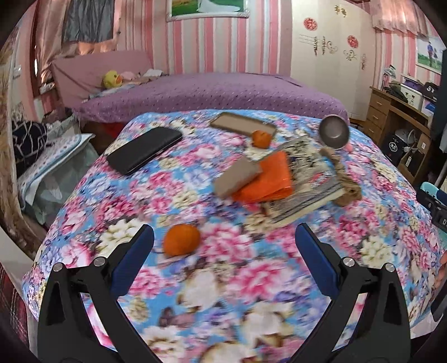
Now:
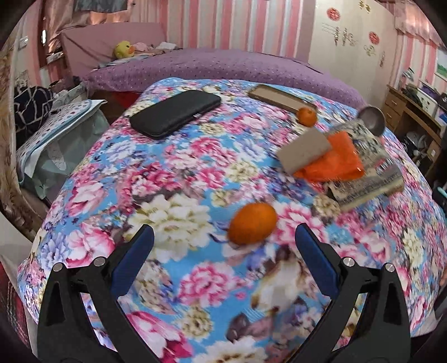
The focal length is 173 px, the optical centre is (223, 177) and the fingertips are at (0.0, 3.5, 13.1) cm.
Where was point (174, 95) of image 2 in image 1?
[144, 133]
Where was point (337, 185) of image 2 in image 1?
[272, 204]
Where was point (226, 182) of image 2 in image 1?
[170, 208]
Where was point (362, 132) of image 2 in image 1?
[303, 148]
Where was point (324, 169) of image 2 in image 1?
[253, 191]
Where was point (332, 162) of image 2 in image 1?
[262, 183]
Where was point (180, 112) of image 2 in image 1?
[146, 150]
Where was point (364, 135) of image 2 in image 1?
[304, 152]
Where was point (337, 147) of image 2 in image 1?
[270, 168]
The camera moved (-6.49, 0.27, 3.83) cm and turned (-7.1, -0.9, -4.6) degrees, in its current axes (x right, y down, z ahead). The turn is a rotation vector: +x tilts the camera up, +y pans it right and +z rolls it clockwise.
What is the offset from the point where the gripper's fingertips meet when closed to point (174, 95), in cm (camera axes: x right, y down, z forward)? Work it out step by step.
Same point in image 1: (144, 133)
Lens distortion: too large to triangulate
Depth: about 27.8 cm
Right of the camera: about -8.9 cm
Down from the camera: about -14.8 cm
Offset = (right, down, depth) - fingertips = (-8.9, -14.8, 27.8) - (0.0, 3.5, 13.1) = (-8.9, -18.3, 14.7) cm
Between the fingers? no
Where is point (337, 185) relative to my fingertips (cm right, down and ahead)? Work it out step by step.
Same point in image 1: (272, 204)
Lens distortion: too large to triangulate
Depth: about 15.5 cm
Right of the camera: about 12.1 cm
Down from the camera: about 0.8 cm
Offset = (right, down, depth) - fingertips = (12.1, 0.8, 15.5) - (0.0, 3.5, 13.1) = (12.1, -2.7, 2.4) cm
Between the fingers? no
